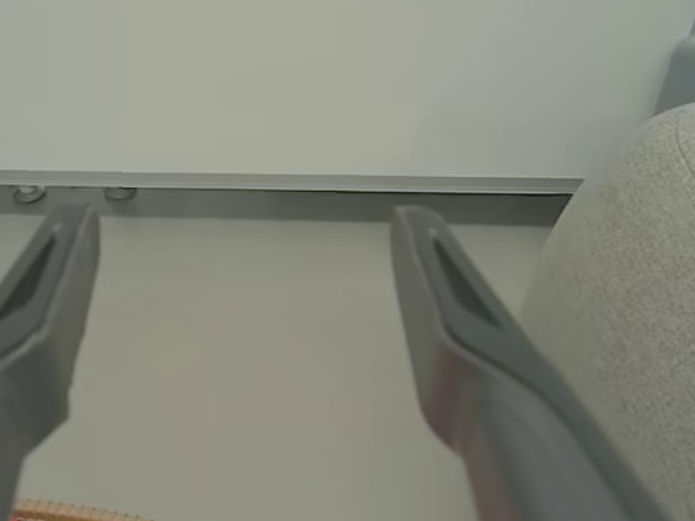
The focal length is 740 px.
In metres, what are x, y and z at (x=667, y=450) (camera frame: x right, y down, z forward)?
(0.124, 0.074, 0.325)

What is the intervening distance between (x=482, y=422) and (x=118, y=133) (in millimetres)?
683

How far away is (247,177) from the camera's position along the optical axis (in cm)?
74.6

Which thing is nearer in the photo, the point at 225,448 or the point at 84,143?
the point at 225,448

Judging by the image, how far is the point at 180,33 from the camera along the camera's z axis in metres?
0.628

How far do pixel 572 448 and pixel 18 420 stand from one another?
0.058 meters

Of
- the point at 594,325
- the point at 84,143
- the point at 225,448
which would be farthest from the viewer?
the point at 84,143

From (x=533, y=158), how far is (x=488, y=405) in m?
0.686

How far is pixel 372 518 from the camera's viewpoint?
58.4 centimetres

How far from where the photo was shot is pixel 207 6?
0.611 meters

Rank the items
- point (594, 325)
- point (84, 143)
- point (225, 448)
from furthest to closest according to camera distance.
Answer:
point (84, 143)
point (225, 448)
point (594, 325)

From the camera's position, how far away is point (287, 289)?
743 millimetres

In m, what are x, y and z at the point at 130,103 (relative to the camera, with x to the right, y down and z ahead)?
(-0.210, -0.151, 0.678)

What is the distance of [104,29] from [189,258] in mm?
260

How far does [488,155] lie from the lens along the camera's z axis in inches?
28.91

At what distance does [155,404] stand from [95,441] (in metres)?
0.059

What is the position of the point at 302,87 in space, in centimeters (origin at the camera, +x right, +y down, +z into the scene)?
(-4.1, -16.1, 67.3)

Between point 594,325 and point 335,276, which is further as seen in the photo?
point 335,276

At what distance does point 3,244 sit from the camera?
0.767 metres

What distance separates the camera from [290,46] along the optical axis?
642mm

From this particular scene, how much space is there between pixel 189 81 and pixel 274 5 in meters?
0.112

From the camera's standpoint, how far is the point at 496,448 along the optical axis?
0.256ft
